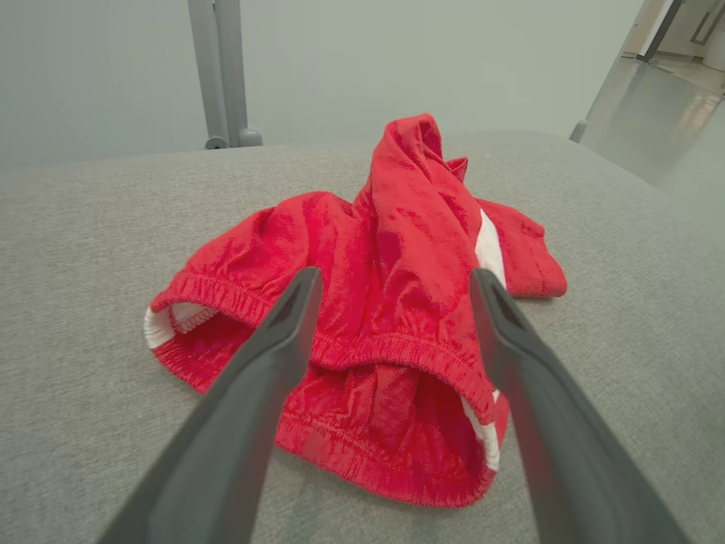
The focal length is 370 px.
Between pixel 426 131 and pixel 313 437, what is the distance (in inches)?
8.12

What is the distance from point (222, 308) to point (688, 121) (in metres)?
3.900

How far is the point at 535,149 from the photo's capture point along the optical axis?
50.0 centimetres

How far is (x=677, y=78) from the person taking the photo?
3.653 metres

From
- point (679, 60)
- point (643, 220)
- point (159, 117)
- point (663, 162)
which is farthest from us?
point (679, 60)

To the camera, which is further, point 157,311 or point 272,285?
point 272,285

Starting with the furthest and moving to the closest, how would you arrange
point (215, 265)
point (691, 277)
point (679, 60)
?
point (679, 60), point (691, 277), point (215, 265)

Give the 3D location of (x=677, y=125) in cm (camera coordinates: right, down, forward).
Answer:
(240.6, -111.9, 258.4)

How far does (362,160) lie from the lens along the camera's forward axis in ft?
1.293

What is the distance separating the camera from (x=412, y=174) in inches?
9.00

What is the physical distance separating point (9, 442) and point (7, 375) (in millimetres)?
37

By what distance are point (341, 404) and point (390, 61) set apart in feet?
2.299

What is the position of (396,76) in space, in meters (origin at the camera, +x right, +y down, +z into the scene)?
(0.069, -0.391, 0.719)

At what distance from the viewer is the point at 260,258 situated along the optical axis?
20.7 centimetres

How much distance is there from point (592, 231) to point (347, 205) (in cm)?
25.8

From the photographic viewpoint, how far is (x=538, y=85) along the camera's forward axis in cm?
87.5

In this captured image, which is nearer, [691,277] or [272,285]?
[272,285]

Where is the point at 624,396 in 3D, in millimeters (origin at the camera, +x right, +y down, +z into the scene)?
(168, 80, 226)

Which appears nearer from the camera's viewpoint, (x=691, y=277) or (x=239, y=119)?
(x=691, y=277)

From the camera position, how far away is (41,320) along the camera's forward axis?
0.682ft

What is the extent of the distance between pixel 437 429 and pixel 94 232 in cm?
25.9

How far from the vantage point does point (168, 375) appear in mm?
195

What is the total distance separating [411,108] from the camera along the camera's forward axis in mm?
779
